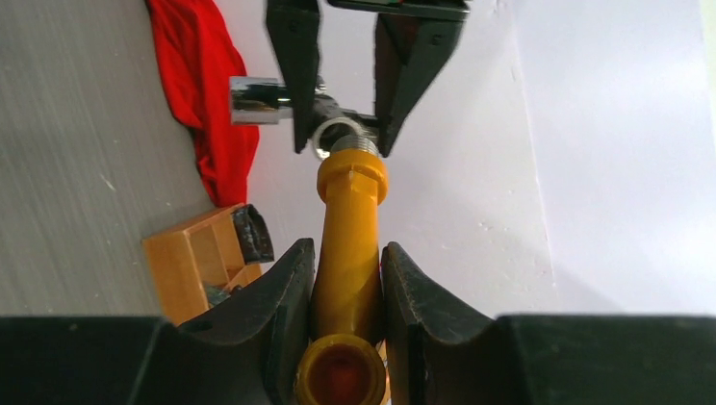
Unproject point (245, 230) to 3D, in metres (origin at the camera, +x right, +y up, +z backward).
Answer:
(-0.166, -0.041, -0.616)

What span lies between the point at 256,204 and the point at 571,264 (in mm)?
615

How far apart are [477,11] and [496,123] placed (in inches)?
7.92

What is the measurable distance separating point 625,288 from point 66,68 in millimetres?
961

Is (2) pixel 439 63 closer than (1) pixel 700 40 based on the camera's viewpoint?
Yes

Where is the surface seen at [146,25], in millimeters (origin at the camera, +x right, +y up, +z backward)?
(-302, 253, -584)

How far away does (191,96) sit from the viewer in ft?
2.043

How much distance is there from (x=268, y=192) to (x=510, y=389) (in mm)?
739

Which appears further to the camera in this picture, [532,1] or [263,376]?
[532,1]

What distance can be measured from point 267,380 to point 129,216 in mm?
415

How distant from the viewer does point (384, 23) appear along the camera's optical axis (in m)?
0.200

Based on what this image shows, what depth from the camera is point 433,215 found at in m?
0.784

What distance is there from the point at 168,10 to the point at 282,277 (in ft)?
2.091

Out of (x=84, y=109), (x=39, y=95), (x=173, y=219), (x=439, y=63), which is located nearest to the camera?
(x=439, y=63)

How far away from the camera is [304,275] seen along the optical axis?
0.116m

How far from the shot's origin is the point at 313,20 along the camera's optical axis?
16.4 centimetres

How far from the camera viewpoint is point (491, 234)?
79.7 cm

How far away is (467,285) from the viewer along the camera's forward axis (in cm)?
81.0

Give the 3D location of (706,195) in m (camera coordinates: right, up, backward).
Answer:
(0.673, 0.013, -0.799)

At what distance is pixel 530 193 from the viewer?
0.788 m

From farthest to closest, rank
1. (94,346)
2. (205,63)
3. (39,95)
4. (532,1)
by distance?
(532,1), (205,63), (39,95), (94,346)

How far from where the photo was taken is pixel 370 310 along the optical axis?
11.3 centimetres

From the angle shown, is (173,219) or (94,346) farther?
(173,219)
